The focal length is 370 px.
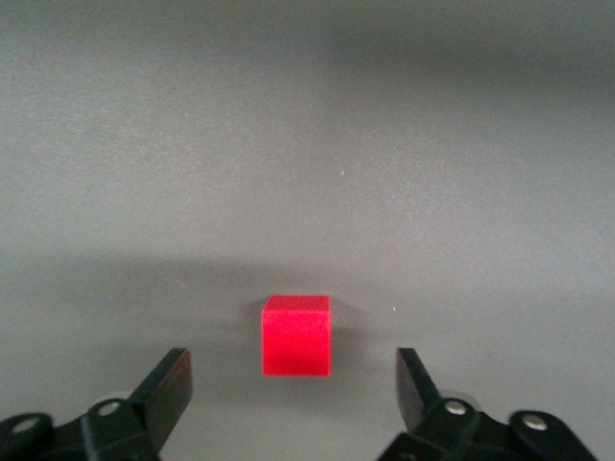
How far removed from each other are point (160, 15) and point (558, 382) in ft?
1.092

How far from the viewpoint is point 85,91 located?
221 mm

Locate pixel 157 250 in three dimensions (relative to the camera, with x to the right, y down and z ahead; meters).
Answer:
(-0.093, 0.011, 0.226)

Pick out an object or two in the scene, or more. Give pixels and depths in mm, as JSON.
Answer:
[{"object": "red cube", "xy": [297, 335], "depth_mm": 193}]

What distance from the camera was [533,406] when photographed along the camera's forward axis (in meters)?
0.233

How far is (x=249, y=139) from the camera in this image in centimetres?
22.3

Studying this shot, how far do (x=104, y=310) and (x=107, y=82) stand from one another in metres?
0.139

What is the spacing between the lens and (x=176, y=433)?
231 millimetres

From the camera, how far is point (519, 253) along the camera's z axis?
0.748ft

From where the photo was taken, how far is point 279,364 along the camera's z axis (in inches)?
7.61

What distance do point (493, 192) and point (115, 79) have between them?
0.238 metres

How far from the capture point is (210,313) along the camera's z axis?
228 mm

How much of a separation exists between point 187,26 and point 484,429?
0.804 ft

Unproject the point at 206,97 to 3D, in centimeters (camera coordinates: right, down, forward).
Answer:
(-6.2, -8.1, 22.2)

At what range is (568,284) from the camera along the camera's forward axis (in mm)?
229
